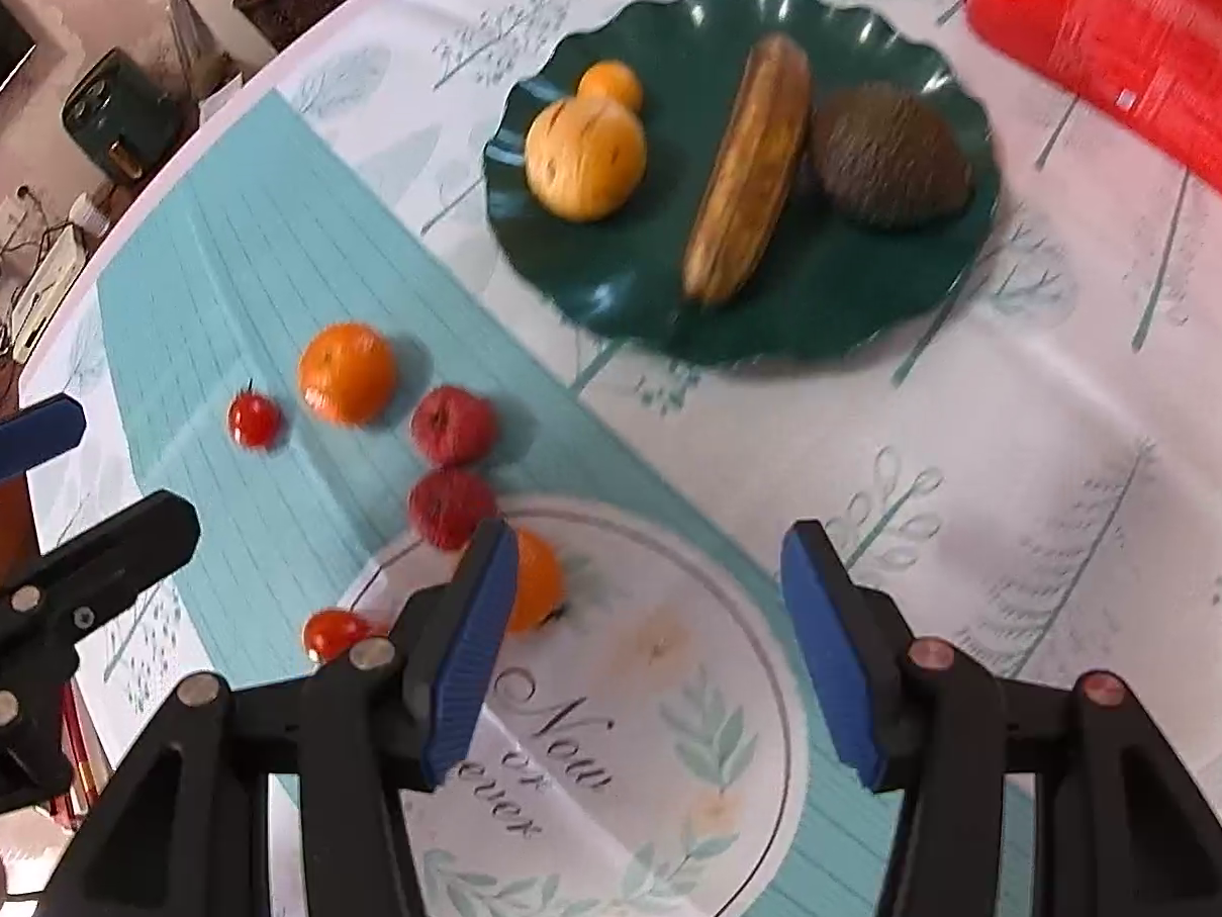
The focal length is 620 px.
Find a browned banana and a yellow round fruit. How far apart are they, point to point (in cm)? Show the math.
Browned banana: at (756, 162), depth ≈ 22.5 cm
Yellow round fruit: at (587, 144), depth ≈ 24.0 cm
Difference in the image plane ≈ 6.7 cm
Depth difference = 24.0 - 22.5 = 1.5 cm
Total distance = sqrt(difference in the image plane^2 + depth difference^2) = sqrt(6.7^2 + 1.5^2) = 6.9 cm
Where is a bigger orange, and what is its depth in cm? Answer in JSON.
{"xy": [346, 367], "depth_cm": 23.7}
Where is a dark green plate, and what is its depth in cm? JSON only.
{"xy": [829, 285], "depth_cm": 24.6}
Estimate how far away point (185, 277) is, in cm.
33.3
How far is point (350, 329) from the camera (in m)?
0.247
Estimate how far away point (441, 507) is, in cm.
21.4
